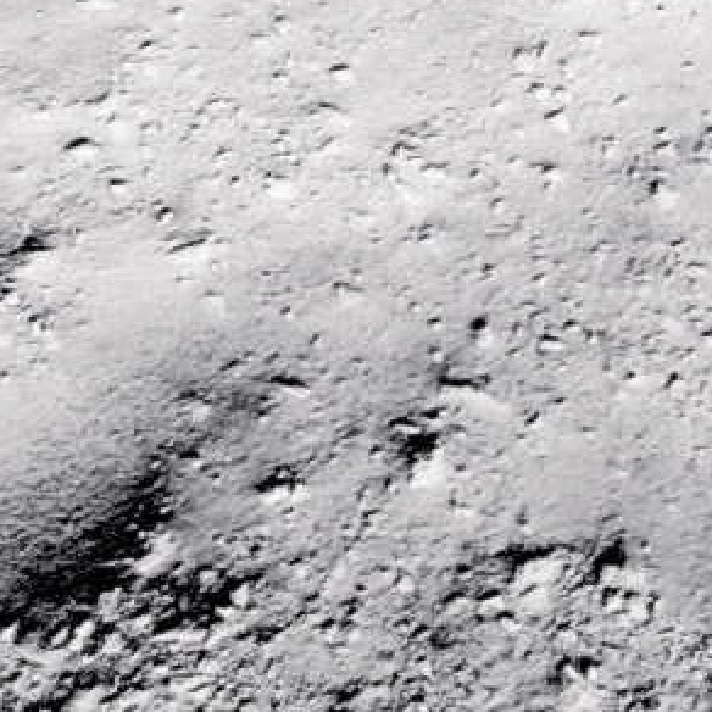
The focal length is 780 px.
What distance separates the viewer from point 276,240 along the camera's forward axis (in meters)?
2.44

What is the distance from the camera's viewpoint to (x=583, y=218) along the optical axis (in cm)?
266

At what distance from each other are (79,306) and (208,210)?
0.52 m

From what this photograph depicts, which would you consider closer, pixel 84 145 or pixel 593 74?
pixel 84 145

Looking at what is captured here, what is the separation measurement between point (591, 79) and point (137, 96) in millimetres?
1586

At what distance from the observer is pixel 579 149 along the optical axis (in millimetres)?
2832

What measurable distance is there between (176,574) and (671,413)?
53.7 inches

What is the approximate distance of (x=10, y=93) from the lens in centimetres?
254

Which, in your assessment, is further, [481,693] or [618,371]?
[618,371]

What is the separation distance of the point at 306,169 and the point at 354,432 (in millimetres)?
975

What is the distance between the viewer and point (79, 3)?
2791 millimetres

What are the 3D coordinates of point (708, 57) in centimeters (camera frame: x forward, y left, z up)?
(308, -118, 103)

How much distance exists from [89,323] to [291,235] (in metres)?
0.69

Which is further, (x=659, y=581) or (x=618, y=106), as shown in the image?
(x=618, y=106)

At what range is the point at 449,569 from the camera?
1883 mm

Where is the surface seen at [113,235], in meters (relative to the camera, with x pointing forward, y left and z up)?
(2.34, 0.76, 0.37)

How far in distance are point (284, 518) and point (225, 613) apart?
0.28 metres

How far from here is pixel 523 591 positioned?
1877 millimetres

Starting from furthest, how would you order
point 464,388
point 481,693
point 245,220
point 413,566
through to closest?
1. point 245,220
2. point 464,388
3. point 413,566
4. point 481,693

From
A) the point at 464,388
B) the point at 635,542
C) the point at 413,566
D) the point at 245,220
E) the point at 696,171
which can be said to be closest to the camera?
the point at 413,566

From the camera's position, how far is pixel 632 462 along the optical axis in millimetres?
2132

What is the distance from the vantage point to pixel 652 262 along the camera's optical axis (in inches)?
101

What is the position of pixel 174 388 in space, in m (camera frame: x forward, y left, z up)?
(2.08, 0.51, -0.09)
